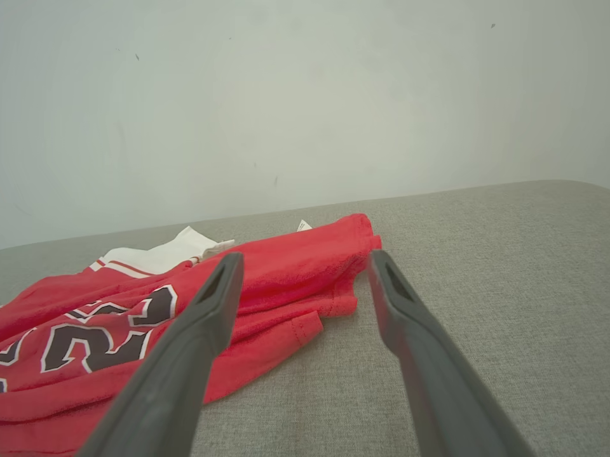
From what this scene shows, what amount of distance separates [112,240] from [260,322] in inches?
14.47

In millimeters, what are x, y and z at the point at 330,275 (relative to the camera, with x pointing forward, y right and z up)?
(232, 19, -35)

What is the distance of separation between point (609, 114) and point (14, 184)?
45.75 inches

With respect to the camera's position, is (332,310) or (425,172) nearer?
(332,310)

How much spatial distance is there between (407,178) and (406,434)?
50.1 centimetres

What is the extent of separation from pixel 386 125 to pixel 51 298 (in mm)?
524

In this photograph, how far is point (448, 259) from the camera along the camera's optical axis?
27.5cm

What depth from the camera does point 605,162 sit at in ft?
1.743

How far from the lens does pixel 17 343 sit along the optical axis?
21.6 centimetres

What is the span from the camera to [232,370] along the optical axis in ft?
0.619

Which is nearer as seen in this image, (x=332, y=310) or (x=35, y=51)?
(x=332, y=310)

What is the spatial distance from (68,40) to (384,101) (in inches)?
21.72

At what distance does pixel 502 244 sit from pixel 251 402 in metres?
0.261

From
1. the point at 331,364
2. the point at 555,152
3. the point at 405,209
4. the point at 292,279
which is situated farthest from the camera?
the point at 555,152

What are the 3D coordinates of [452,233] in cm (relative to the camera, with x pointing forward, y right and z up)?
(31.6, 15.4, -0.5)

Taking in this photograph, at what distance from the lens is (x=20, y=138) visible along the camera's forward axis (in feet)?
2.057

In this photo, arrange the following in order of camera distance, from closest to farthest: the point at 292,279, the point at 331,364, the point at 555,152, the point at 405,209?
the point at 331,364, the point at 292,279, the point at 405,209, the point at 555,152

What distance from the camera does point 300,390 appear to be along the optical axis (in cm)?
18.7

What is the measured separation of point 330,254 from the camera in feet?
0.788

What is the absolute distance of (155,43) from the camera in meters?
0.535

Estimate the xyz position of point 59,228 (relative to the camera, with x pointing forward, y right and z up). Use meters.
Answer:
(0.709, -0.558, -0.001)

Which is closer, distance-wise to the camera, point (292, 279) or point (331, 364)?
point (331, 364)

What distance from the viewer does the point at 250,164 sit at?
23.93 inches
